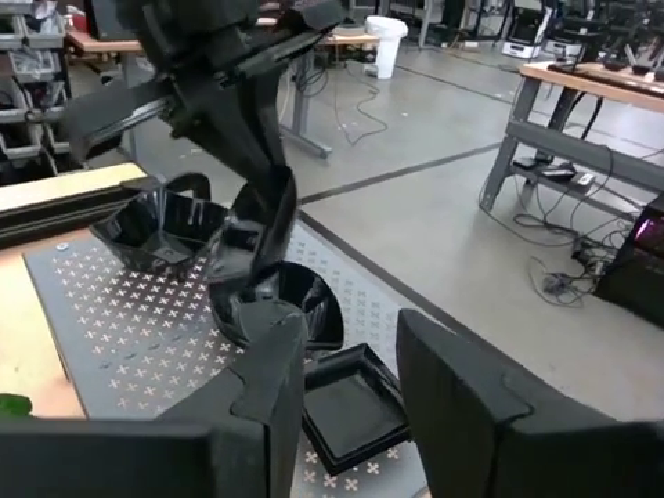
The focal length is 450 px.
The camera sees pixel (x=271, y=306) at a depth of thirty-one centimetres.
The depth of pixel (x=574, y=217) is two hundred sixty-six centimetres.
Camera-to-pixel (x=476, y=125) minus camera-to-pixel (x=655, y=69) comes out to one hundred eighty-two centimetres.
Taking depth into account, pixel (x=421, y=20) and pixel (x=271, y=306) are six hundred eighty centimetres apart.
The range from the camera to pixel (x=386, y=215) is two hundred fifty-five centimetres.
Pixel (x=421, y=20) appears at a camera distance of six hundred nineteen centimetres.
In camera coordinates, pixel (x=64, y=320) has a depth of thirty centimetres.
